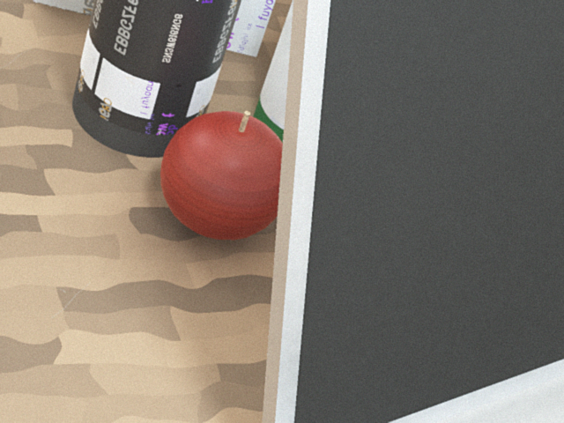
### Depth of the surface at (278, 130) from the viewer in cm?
The camera is 66.8 cm from the surface at (278, 130).

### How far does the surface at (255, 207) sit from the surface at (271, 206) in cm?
Close to 1.0 cm.

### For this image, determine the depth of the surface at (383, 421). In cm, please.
Roughly 53.5 cm.

